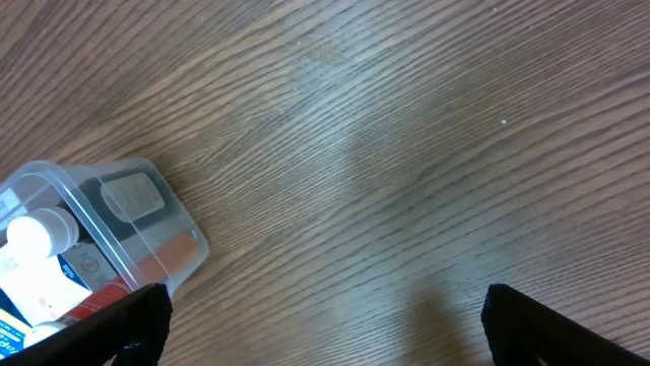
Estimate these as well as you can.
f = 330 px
The fingertips would draw even with the white cap @ <42, 232> after a forward move of 9 centimeters.
The left-right offset of the white cap @ <42, 232> with respect to the end effector is 17 centimeters left.
